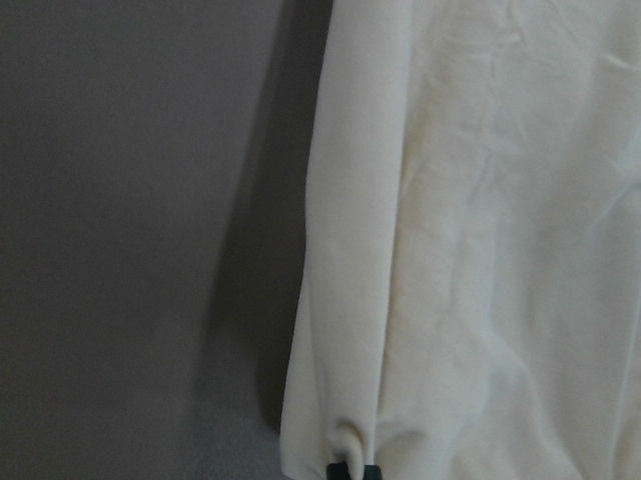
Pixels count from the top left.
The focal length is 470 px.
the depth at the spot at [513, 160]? approx. 22.7 centimeters
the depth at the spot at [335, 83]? approx. 17.1 centimeters
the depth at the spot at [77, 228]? approx. 15.7 centimeters
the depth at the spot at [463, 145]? approx. 21.4 centimeters
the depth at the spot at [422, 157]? approx. 20.5 centimeters
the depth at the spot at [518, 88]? approx. 22.7 centimeters
